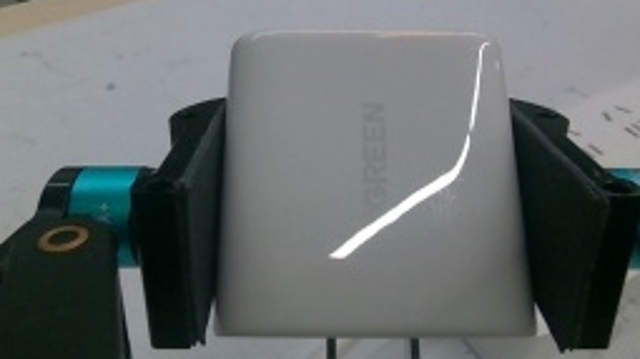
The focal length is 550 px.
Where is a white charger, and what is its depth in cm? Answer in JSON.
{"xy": [375, 229], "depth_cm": 8.8}
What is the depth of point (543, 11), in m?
0.44
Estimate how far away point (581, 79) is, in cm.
36.6
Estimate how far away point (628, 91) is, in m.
0.30
